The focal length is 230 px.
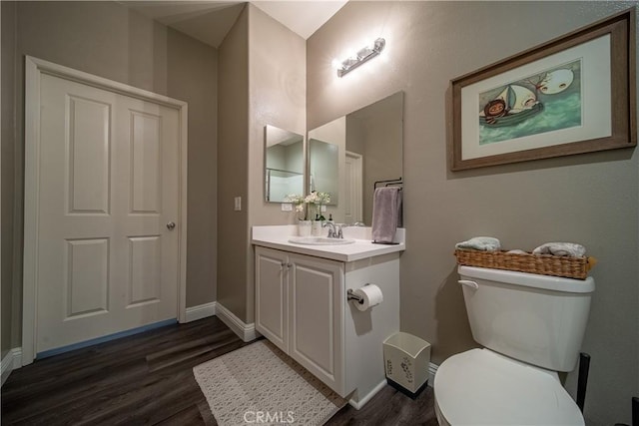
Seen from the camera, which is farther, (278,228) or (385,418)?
(278,228)

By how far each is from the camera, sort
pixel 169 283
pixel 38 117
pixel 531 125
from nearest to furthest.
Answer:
pixel 531 125, pixel 38 117, pixel 169 283

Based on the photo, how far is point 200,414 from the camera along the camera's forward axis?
1117 mm

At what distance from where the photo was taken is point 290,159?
2.04 m

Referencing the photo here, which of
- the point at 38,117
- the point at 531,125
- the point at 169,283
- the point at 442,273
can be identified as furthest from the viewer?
the point at 169,283

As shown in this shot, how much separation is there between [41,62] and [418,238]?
2.68 metres

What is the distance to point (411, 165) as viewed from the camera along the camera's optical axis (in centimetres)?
140

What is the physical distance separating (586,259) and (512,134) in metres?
0.59

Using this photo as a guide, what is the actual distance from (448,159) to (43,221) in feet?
8.53

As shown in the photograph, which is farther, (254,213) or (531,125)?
(254,213)

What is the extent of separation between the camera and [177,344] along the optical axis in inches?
67.7

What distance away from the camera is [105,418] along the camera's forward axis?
110 centimetres

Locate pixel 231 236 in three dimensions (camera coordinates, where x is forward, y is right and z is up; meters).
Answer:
(2.02, -0.78, -0.21)

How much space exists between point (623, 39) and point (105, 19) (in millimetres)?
2992

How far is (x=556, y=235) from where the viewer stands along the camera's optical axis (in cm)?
95

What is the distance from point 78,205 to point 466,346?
2663 mm

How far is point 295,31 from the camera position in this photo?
2088 mm

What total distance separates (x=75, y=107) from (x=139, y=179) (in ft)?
1.98

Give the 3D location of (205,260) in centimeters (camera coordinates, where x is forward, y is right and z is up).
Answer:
(221, -111, -46)

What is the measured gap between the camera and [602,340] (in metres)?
0.87

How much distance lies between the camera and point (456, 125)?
122 centimetres

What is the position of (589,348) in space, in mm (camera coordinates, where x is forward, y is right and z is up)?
(896, 1057, -532)
